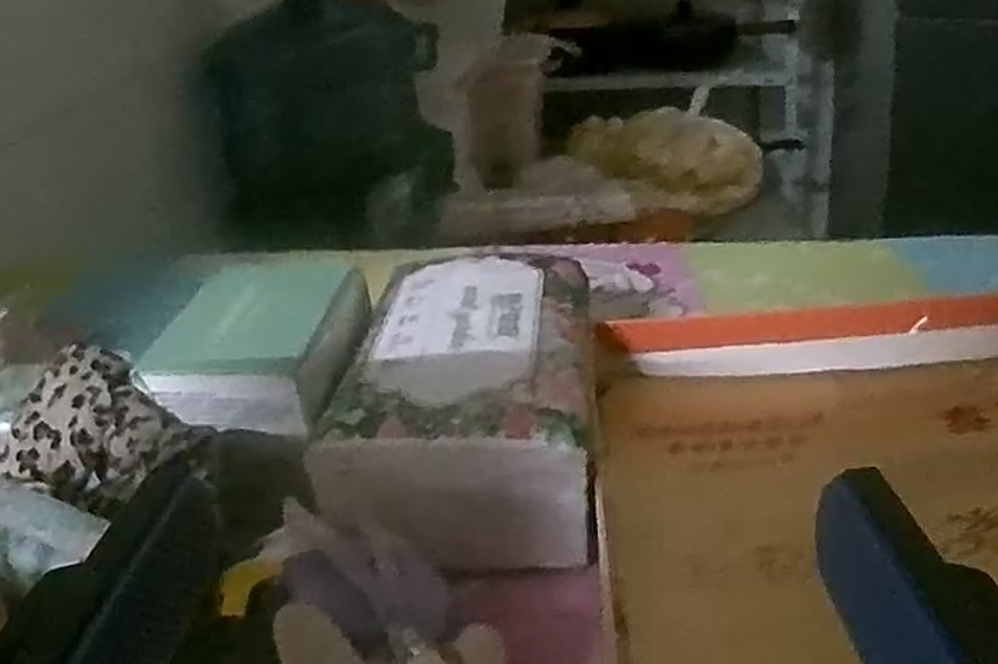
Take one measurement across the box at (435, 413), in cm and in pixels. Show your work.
Actual span ≈ 8.3 cm
Edges: (325, 413), (592, 413)
Apparent span = 592 − 325 = 267 px
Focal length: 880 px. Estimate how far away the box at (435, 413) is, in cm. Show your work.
Depth = focal length × actual span ÷ apparent span = 880 × 8.3 ÷ 267 = 27.4 cm
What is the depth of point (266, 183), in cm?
109.8
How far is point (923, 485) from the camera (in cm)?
28.6
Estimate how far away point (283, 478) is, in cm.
28.3
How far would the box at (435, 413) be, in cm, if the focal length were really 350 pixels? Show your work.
Depth = focal length × actual span ÷ apparent span = 350 × 8.3 ÷ 267 = 10.9 cm
